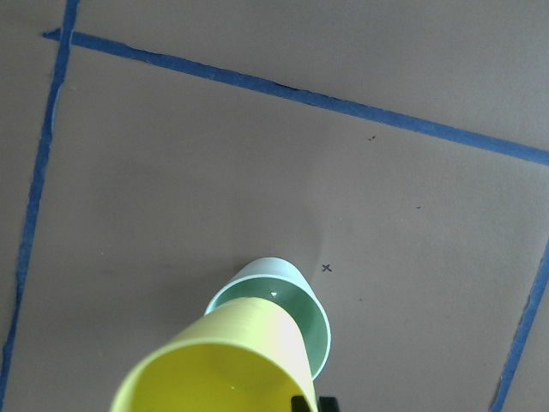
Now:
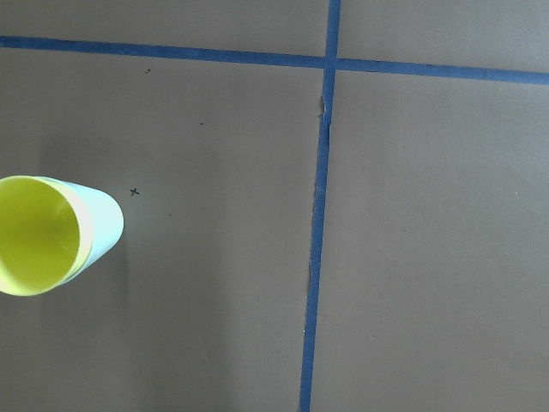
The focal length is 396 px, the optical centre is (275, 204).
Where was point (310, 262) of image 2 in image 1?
[501, 377]
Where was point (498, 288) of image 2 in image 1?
out of view
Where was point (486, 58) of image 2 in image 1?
out of view
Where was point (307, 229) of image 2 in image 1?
[507, 343]
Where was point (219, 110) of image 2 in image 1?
[442, 196]
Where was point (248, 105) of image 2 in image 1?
[476, 196]
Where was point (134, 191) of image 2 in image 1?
[326, 267]
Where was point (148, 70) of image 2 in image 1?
[373, 138]
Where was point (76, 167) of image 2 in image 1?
[268, 230]
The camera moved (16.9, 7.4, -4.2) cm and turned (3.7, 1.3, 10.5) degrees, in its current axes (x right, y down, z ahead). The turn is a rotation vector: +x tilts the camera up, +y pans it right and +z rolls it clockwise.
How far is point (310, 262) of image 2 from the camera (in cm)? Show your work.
In image 1: (501, 377)
Lens distortion: small
With the camera's turn undone = (501, 377) rotated by (-3.7, -1.3, -10.5) degrees = (526, 361)
Parallax in x = 526 − 310 = 216 px
Pixels from centre = 526 − 275 = 251 px
Depth = (focal length × move right − pixels from centre × move ahead) ÷ parallax = (396 × 16.9 − 251 × (-4.2)) ÷ 216 = (6692.4 − (-1054.2)) ÷ 216 = 7746.6 ÷ 216 = 35.9 cm
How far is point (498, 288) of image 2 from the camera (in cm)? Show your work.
In image 1: out of view, so can't triangulate
Depth by eye ≈ 36.1 cm
